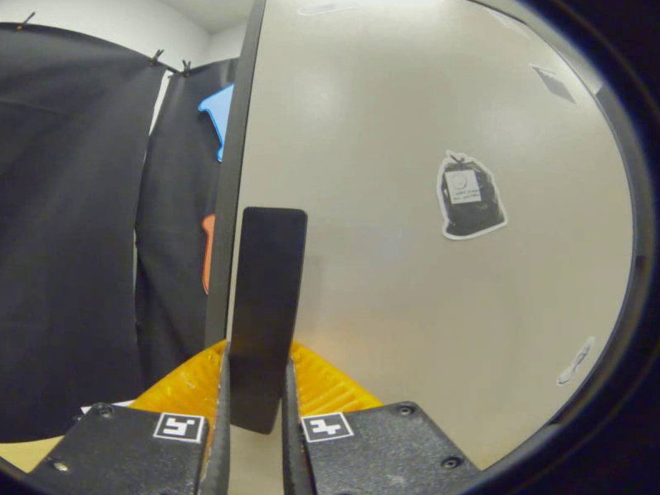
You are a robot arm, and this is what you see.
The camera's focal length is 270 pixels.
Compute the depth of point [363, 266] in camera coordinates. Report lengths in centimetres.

roughly 14.5 cm

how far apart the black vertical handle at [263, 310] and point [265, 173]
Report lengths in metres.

roughly 0.092 m

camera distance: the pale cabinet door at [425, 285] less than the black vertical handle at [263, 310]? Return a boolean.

false

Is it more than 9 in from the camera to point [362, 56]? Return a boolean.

false

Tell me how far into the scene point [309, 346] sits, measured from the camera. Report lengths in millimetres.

roughly 148 mm

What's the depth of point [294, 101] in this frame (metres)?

roughly 0.149 m

